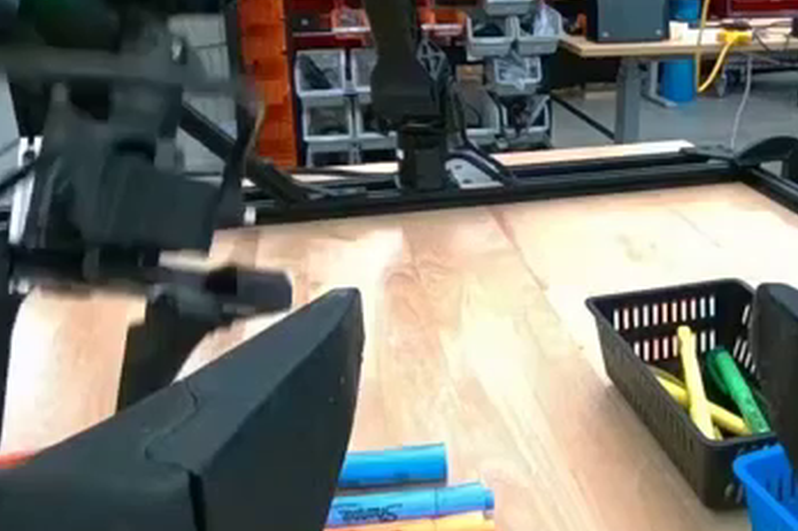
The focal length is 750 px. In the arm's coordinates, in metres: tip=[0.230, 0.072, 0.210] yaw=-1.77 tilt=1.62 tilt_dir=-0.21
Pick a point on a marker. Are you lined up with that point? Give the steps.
Marker: at (417, 504)
Where the gripper would land, going straight down: below the picture
Offset right in the picture ~ -0.054 m
Offset up in the picture ~ 0.196 m
Picture right, in the arm's axes = (cos(yaw), sin(yaw)) = (cos(-1.77), sin(-1.77)) = (-0.198, -0.980)
Picture up, in the arm's axes = (-sin(yaw), cos(yaw)) = (0.980, -0.198)
Move = offset right * picture right + offset up * picture up = -0.054 * (-0.198, -0.980) + 0.196 * (0.980, -0.198) = (0.203, 0.014) m
Target = tip + move = (0.230, 0.072) + (0.203, 0.014) = (0.433, 0.086) m
Distance to move = sqrt(0.203**2 + 0.014**2) = 0.203 m
Lined up (within 0.02 m)? 0.203 >= 0.02, so no
